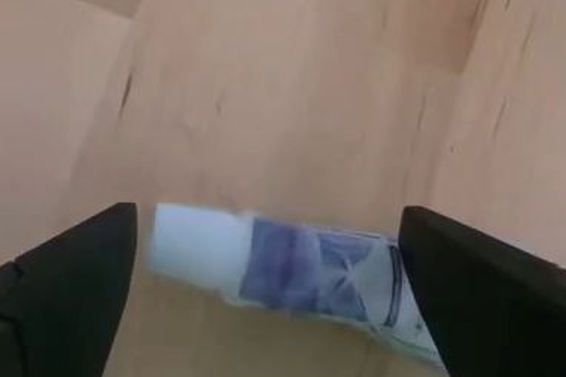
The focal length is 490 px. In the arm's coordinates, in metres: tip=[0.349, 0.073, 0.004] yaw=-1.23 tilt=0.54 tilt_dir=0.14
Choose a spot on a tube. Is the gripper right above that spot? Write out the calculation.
Tube: pixel (323, 273)
Where the gripper would land: (279, 222)
Error right in the picture ≈ 0.007 m
Error up in the picture ≈ -0.010 m
Picture right, in the arm's axes = (cos(yaw), sin(yaw)) = (cos(-1.23), sin(-1.23)) = (0.334, -0.942)
Picture up, in the arm's axes = (-sin(yaw), cos(yaw)) = (0.942, 0.334)
Move = error right × picture right + error up × picture up = 0.007 × (0.334, -0.942) + (-0.010) × (0.942, 0.334) = (-0.007, -0.010) m
Target = tip + move = (0.349, 0.073) + (-0.007, -0.010) = (0.342, 0.063) m
Distance to move = √((-0.007)² + (-0.010)²) = 0.012 m
Lined up (within 0.02 m)? 0.012 < 0.02, so yes
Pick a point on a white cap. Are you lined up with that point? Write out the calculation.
White cap: pixel (201, 236)
Where the gripper would land: (279, 222)
Error right in the picture ≈ -0.018 m
Error up in the picture ≈ -0.003 m
Picture right, in the arm's axes = (cos(yaw), sin(yaw)) = (cos(-1.23), sin(-1.23)) = (0.334, -0.942)
Picture up, in the arm's axes = (-sin(yaw), cos(yaw)) = (0.942, 0.334)
Move = error right × picture right + error up × picture up = -0.018 × (0.334, -0.942) + (-0.003) × (0.942, 0.334) = (-0.009, 0.016) m
Target = tip + move = (0.349, 0.073) + (-0.009, 0.016) = (0.340, 0.089) m
Distance to move = √((-0.009)² + 0.016²) = 0.018 m
Lined up (within 0.02 m)? 0.018 < 0.02, so yes
